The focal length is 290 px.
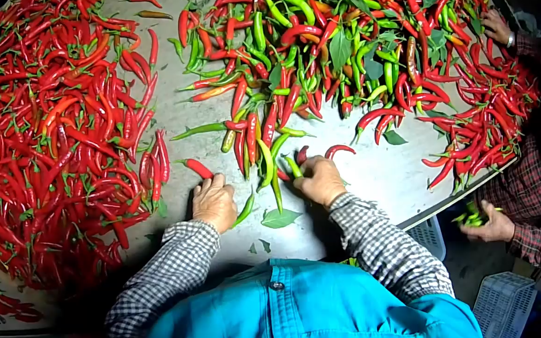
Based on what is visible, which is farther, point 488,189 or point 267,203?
point 488,189

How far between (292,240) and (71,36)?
74.9cm

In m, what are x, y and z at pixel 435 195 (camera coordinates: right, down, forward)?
(0.410, 0.065, 0.621)

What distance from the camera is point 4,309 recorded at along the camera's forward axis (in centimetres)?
50.6

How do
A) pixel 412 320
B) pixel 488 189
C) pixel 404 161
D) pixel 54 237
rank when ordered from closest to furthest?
1. pixel 412 320
2. pixel 54 237
3. pixel 404 161
4. pixel 488 189

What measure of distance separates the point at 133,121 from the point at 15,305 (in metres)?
0.667

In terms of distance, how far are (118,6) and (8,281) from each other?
2.816 feet

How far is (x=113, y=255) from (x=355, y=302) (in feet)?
1.760

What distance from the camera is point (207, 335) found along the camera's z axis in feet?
0.733

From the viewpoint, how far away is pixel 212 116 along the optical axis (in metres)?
0.610

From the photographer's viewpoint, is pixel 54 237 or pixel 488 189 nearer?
pixel 54 237

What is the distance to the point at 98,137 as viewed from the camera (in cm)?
52.8

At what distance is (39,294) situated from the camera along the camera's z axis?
53.1 centimetres

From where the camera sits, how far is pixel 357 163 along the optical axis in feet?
2.019

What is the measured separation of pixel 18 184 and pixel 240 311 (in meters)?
0.558

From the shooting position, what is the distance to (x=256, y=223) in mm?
601

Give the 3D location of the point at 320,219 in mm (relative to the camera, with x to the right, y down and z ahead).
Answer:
(109, 108, 605)

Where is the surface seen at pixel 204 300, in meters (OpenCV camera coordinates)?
(-0.067, 0.140, 0.276)

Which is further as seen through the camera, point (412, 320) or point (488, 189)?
point (488, 189)

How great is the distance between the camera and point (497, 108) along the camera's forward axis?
62.7 cm

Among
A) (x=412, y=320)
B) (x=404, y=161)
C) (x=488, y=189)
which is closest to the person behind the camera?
(x=412, y=320)

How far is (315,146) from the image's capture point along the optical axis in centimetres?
61.7

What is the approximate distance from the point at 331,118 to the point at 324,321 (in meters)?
0.481
